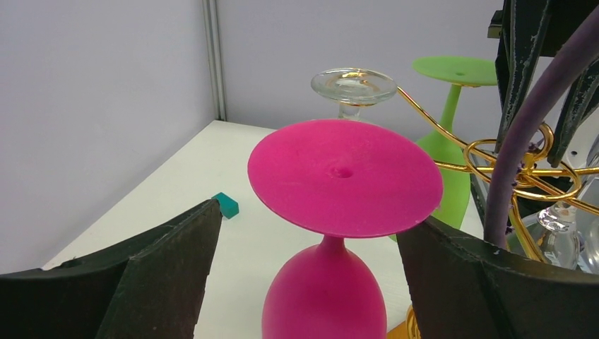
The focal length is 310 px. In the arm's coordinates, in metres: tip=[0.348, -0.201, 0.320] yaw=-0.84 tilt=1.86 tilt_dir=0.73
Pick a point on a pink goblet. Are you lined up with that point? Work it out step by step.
Pink goblet: pixel (344, 176)
Spot straight below the gripper: (304, 209)
Offset right in the image ~ 0.016 m
Offset up in the image ~ -0.015 m, after correcting for the viewing angle (in raw pixels, the point is above the landing spot)
Image right, in the arm's axes = (cos(yaw), sin(yaw)) = (cos(-0.84), sin(-0.84)) = (0.667, -0.745)
Image up, in the arm's axes = (-sin(yaw), cos(yaw)) = (0.745, 0.667)
Move = offset right * image right + offset up * image up = 0.016 * (0.667, -0.745) + (-0.015) * (0.745, 0.667) = (-0.001, -0.022) m
New position = tip + move = (0.348, -0.201) + (-0.001, -0.022) = (0.347, -0.223) m
Length of the move = sqrt((-0.001)**2 + (-0.022)**2) = 0.022 m
Lined up (within 0.02 m)? 0.022 >= 0.02, so no
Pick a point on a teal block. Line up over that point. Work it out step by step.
Teal block: pixel (229, 206)
Spot straight below the gripper: (304, 209)
Offset right in the image ~ -0.141 m
Offset up in the image ~ 0.325 m
Image right, in the arm's axes = (cos(yaw), sin(yaw)) = (cos(-0.84), sin(-0.84)) = (0.667, -0.745)
Image up, in the arm's axes = (-sin(yaw), cos(yaw)) = (0.745, 0.667)
Move = offset right * image right + offset up * image up = -0.141 * (0.667, -0.745) + 0.325 * (0.745, 0.667) = (0.148, 0.322) m
New position = tip + move = (0.348, -0.201) + (0.148, 0.322) = (0.496, 0.121) m
Length of the move = sqrt(0.148**2 + 0.322**2) = 0.354 m
Lined up to begin with (within 0.02 m)? 0.354 >= 0.02, so no
